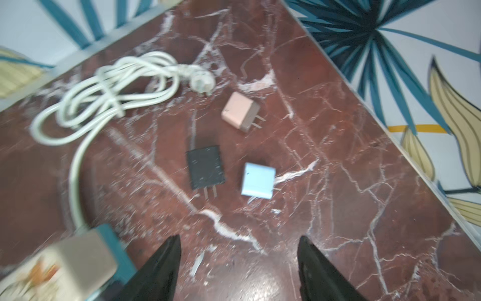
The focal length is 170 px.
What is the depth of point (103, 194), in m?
0.245
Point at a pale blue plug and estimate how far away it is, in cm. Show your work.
Position in the image: (257, 181)
Endpoints: (242, 178), (274, 183)
Apparent size = √((274 - 242)² + (183 - 178)²) = 32 px
Physical size ≈ 4.5 cm
Depth = focal length · physical size / apparent size = 170 · 4.5 / 32 = 23.9 cm
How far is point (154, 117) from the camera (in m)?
0.266
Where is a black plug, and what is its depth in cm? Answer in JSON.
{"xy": [206, 171], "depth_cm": 23.2}
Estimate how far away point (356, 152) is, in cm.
27.9
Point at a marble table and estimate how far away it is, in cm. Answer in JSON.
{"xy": [338, 235], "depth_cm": 25.9}
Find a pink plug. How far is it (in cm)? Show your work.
Position in the image: (239, 112)
Endpoints: (236, 128), (252, 100)
Apparent size = √((252 - 236)² + (128 - 100)²) = 32 px
Physical size ≈ 4.5 cm
Depth = focal length · physical size / apparent size = 170 · 4.5 / 32 = 23.9 cm
